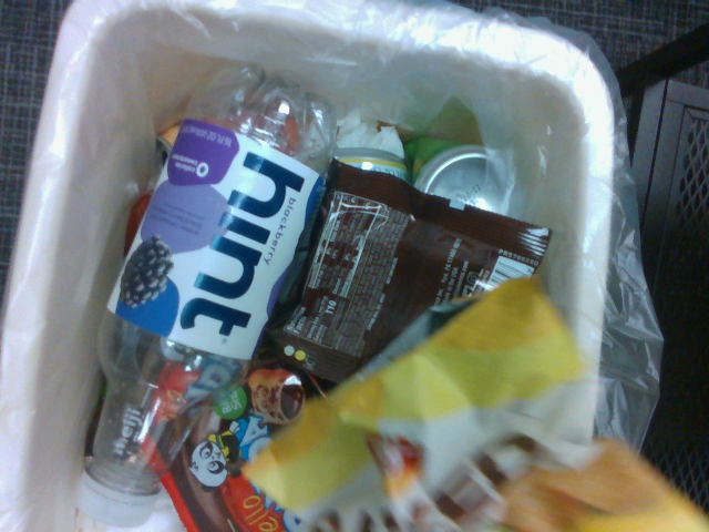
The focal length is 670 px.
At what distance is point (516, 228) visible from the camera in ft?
0.774
